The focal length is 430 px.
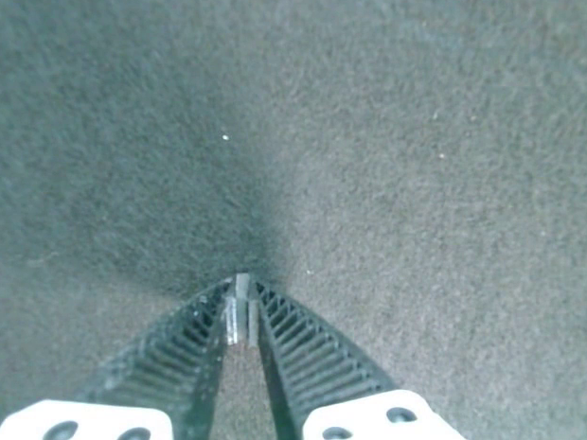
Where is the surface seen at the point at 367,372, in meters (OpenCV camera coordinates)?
(0.016, 0.032, 0.089)

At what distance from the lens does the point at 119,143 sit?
0.470ft

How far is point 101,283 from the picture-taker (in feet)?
0.483

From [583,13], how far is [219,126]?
119 millimetres

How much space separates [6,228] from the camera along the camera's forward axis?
0.148m

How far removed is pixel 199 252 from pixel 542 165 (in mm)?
114

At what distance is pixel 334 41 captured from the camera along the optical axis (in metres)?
0.137

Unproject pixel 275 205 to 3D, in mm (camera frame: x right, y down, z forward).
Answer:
(-6, -5, 142)

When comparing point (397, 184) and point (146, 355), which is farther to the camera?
point (397, 184)

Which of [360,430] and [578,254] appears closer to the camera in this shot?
[360,430]

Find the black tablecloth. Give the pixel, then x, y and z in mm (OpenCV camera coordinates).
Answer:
(369,137), at (25, -27, 138)

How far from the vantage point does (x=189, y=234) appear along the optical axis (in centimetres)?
14.4

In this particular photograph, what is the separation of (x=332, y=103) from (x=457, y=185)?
0.158 ft

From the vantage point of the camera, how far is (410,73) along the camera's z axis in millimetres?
136

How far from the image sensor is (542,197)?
0.136m

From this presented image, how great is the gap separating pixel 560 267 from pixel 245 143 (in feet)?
0.359

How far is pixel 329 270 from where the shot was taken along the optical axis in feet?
0.468
